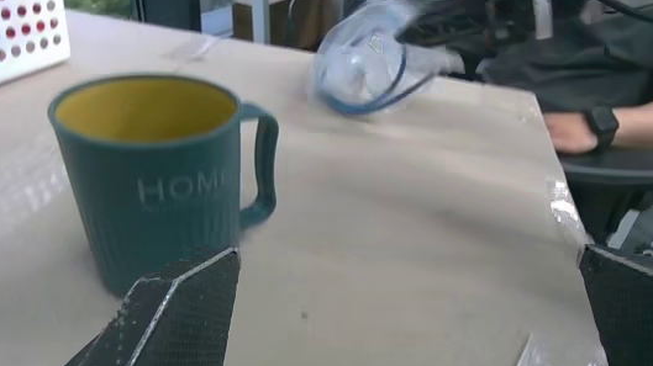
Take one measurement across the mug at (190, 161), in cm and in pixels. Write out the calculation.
Physical span ≈ 10.3 cm
Opposite edges: (76, 198), (278, 133)
Span in the image = √((278 - 76)² + (198 - 133)²) = 212 px
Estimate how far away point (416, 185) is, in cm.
37.0
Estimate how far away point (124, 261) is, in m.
0.225
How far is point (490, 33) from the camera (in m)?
0.357
